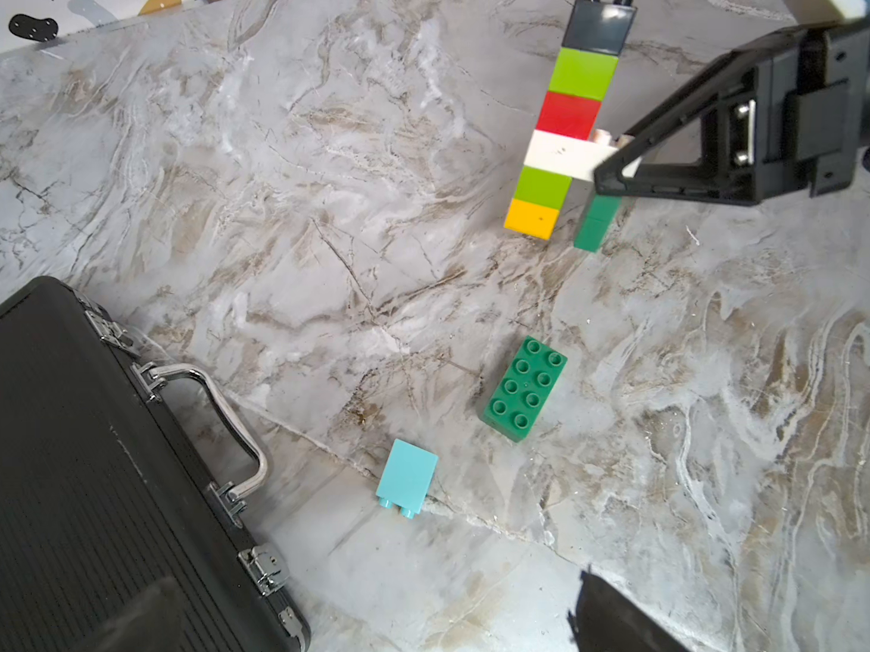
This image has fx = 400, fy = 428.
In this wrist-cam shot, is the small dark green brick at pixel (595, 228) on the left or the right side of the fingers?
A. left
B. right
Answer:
B
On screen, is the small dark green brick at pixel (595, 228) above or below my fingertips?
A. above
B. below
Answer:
A
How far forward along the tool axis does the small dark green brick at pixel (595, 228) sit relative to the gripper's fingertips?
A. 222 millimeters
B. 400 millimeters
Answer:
A
